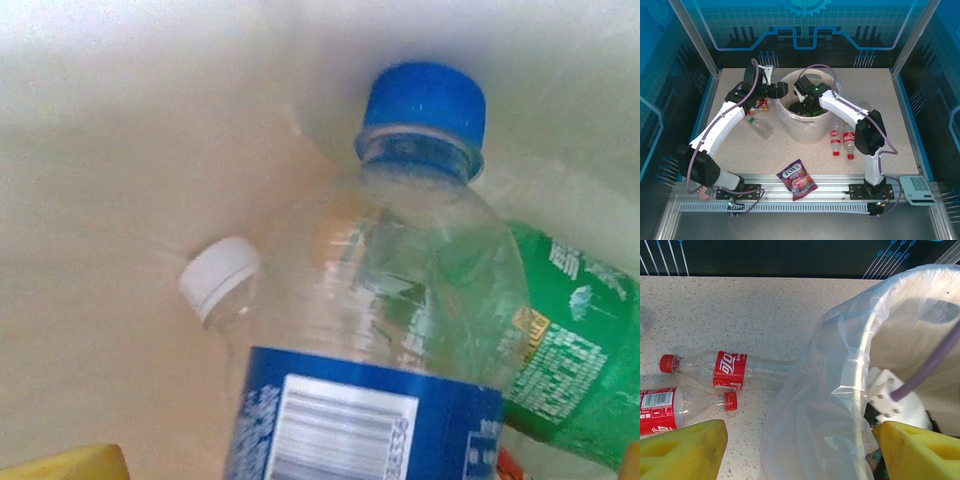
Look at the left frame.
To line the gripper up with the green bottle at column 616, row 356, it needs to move 6.7 cm right.
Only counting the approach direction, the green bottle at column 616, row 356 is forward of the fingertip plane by 4.4 cm.
